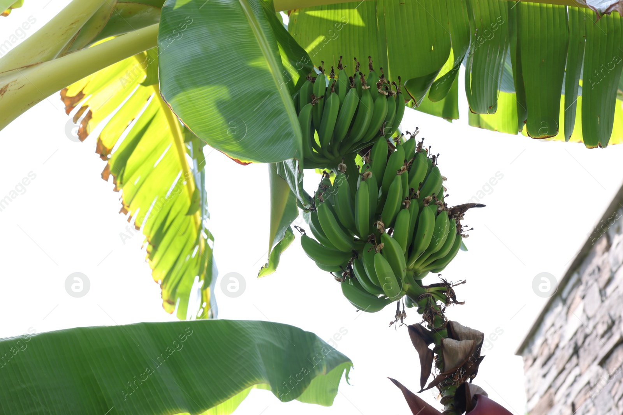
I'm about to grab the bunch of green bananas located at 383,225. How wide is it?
~13 inches
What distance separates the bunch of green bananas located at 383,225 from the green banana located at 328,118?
~10 inches
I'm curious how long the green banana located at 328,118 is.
~5 inches
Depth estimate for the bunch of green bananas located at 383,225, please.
~40 inches
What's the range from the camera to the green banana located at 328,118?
~44 inches
